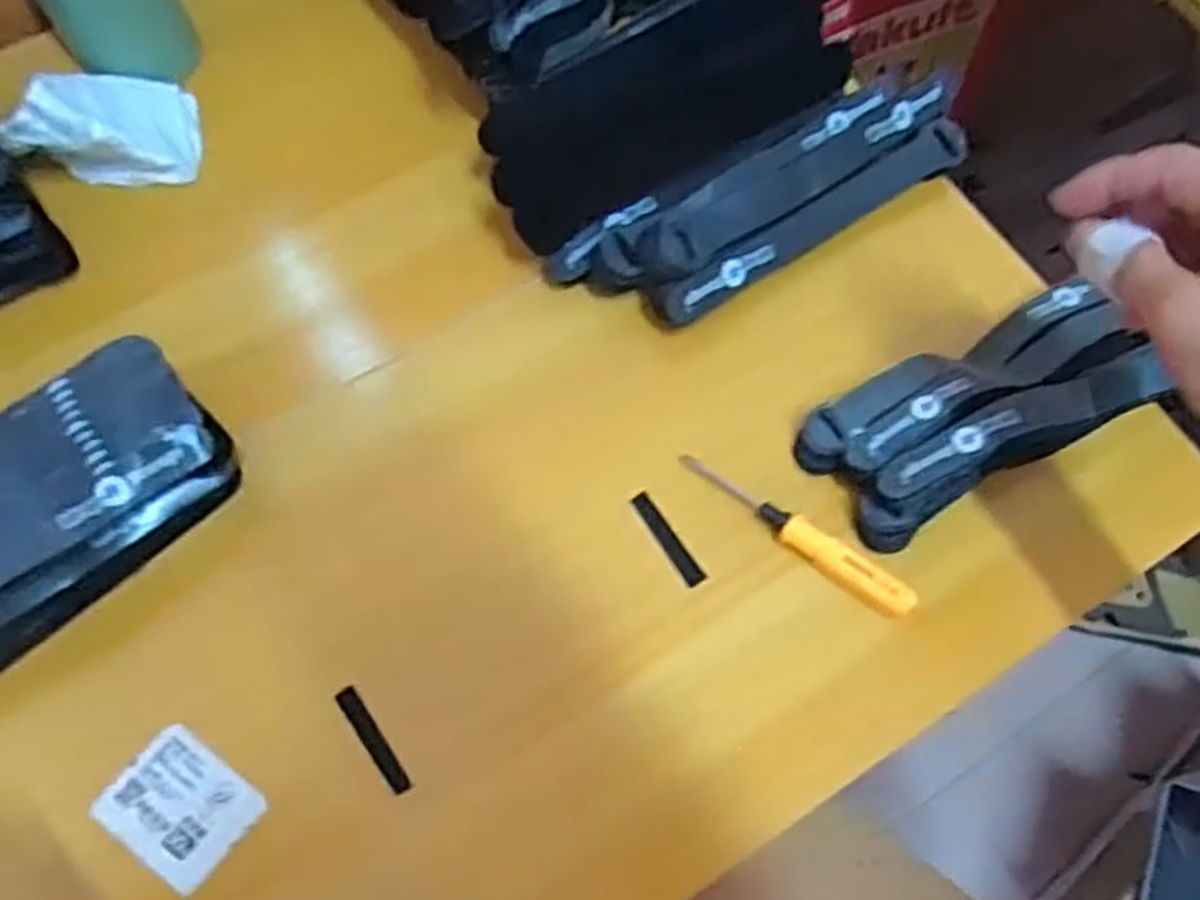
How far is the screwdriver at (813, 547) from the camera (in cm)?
44.0
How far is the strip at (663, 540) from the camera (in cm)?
44.9
